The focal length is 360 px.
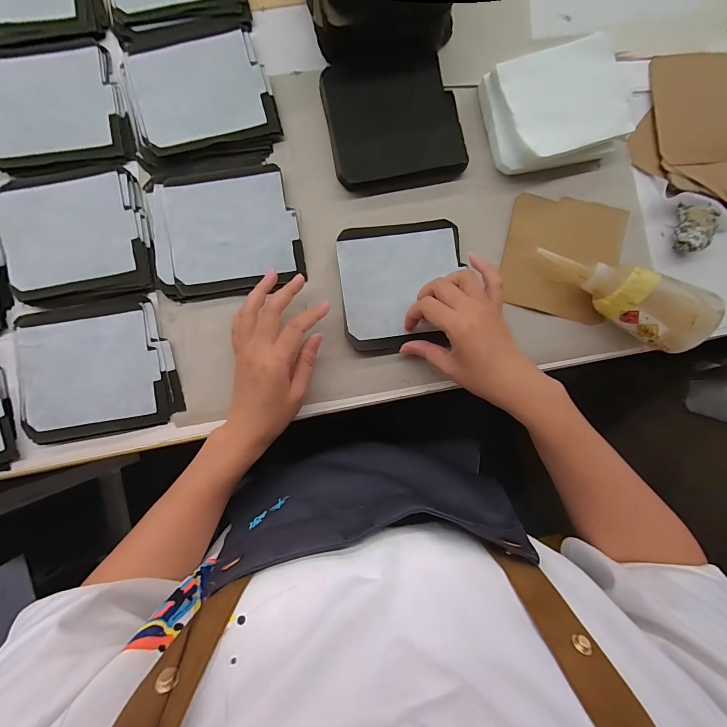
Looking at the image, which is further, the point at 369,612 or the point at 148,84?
the point at 148,84

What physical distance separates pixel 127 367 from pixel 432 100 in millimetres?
421

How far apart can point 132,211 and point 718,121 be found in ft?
2.199

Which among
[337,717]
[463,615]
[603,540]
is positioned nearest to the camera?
[337,717]

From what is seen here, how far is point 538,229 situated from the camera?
1.311ft

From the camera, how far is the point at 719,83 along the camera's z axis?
0.418 m

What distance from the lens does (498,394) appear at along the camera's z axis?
314 millimetres

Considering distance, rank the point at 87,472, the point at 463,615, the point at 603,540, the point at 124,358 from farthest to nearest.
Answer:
the point at 87,472 > the point at 124,358 > the point at 603,540 > the point at 463,615

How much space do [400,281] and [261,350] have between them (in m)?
0.163

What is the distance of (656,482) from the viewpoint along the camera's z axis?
568mm

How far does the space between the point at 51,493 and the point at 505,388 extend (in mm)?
985

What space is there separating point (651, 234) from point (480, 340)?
0.271m

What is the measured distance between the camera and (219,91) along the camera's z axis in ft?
1.254

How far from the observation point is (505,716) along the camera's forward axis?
16.9 centimetres

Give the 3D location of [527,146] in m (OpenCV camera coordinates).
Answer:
(0.167, -0.222, 0.367)

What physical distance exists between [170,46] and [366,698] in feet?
1.934

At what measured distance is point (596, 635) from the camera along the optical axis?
207 mm

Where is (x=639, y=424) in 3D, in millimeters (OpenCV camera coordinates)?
(452, 99, 587)

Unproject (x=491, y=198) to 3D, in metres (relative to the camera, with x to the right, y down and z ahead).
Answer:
(0.141, -0.183, 0.398)

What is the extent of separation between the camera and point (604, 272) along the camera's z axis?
1.183ft

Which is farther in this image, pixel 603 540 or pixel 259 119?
pixel 259 119

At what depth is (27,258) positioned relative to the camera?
1.217 feet

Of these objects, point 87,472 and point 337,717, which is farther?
point 87,472
